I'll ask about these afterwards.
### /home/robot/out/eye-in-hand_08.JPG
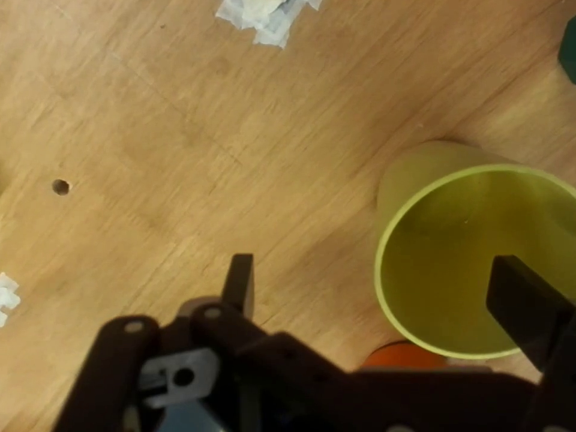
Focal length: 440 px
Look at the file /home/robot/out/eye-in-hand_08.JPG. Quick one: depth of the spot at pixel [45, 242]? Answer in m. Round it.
~0.26 metres
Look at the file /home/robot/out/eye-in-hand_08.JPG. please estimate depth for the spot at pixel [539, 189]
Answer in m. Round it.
~0.17 metres
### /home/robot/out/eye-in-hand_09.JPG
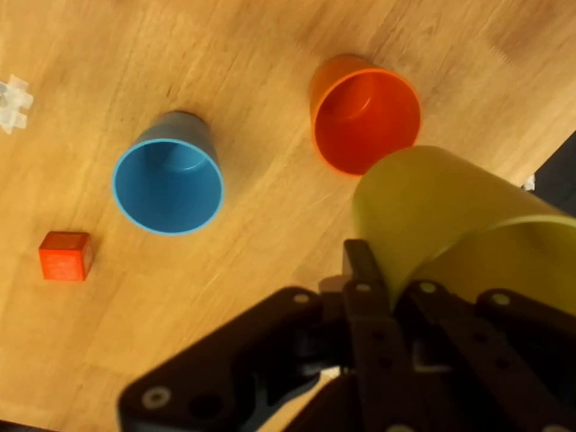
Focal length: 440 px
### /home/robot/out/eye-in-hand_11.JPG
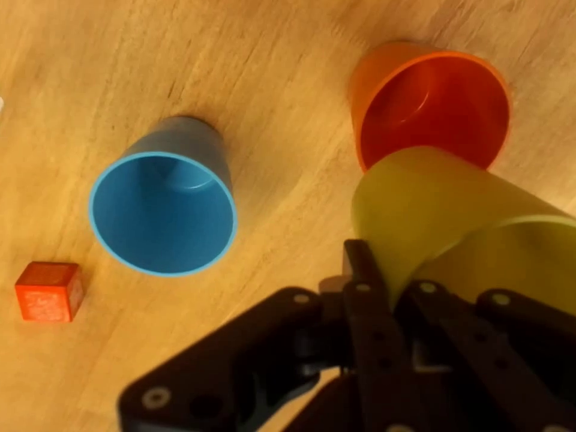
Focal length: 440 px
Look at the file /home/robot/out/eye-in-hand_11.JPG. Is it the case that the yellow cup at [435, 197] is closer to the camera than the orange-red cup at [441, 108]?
yes
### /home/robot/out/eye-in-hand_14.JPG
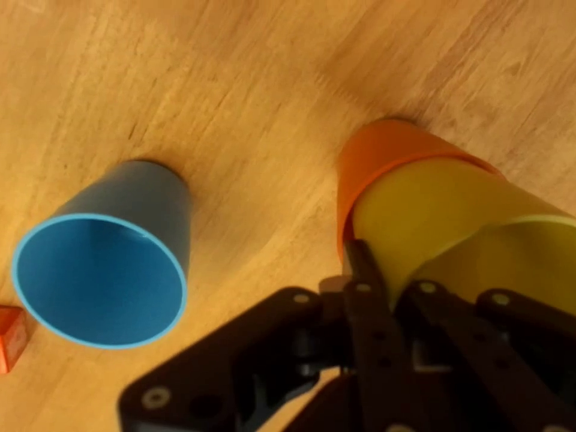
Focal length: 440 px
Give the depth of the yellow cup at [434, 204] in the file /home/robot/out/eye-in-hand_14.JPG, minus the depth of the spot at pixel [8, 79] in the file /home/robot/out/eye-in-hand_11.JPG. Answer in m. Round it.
-0.12 metres
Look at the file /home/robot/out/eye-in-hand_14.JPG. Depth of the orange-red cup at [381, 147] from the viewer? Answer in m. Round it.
~0.21 metres
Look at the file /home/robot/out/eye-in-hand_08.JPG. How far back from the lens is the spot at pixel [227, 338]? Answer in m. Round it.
~0.10 metres
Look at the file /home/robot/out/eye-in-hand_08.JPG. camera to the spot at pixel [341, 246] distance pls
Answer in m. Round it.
~0.25 metres
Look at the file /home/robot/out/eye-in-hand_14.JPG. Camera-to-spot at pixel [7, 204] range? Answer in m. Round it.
~0.27 metres
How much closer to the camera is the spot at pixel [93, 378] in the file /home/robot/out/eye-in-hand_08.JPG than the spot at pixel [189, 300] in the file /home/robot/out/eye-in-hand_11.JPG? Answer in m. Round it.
0.29 metres
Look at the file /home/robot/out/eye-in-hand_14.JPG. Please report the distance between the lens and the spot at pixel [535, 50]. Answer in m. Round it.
~0.23 metres
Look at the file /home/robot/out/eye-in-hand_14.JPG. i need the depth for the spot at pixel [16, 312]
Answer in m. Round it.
~0.31 metres
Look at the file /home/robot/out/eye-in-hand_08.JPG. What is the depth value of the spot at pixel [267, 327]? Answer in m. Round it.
~0.27 metres
